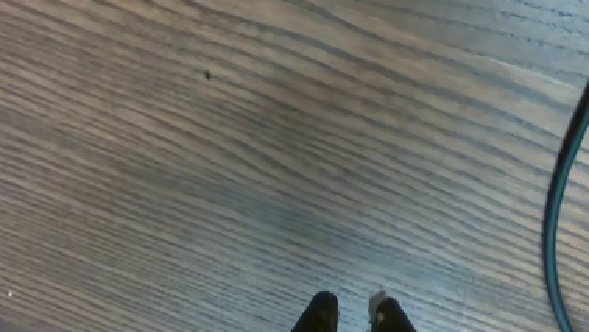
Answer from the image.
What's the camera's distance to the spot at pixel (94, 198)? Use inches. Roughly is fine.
In camera coordinates, the spot at pixel (94, 198) has a depth of 8 inches.
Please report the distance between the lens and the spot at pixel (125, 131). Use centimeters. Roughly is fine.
The camera is separated from the spot at pixel (125, 131) by 19 centimeters.
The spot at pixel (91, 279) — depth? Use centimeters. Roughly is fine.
The camera sees the spot at pixel (91, 279) at a depth of 21 centimeters.
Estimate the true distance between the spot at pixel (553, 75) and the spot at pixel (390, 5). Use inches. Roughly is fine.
The distance from the spot at pixel (553, 75) to the spot at pixel (390, 5) is 2 inches.
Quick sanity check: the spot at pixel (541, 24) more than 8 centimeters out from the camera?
yes
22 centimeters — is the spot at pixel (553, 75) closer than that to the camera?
yes
